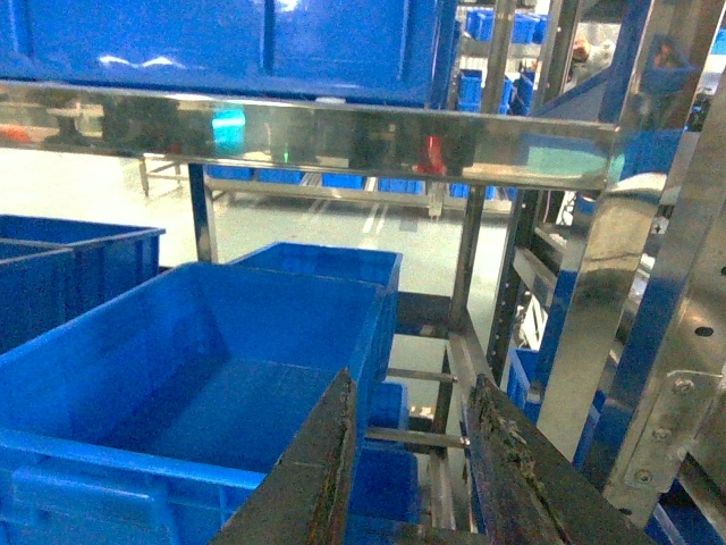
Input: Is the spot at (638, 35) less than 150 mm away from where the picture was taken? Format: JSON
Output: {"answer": false}
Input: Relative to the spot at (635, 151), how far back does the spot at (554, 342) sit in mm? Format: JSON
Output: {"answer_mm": 67}
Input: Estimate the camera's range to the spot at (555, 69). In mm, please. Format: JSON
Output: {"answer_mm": 845}
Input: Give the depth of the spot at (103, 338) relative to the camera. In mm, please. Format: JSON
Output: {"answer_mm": 526}
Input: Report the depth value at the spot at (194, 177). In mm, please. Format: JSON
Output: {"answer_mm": 1060}
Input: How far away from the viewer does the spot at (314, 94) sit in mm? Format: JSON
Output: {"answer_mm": 328}
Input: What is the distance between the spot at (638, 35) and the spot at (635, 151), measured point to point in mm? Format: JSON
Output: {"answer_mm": 61}
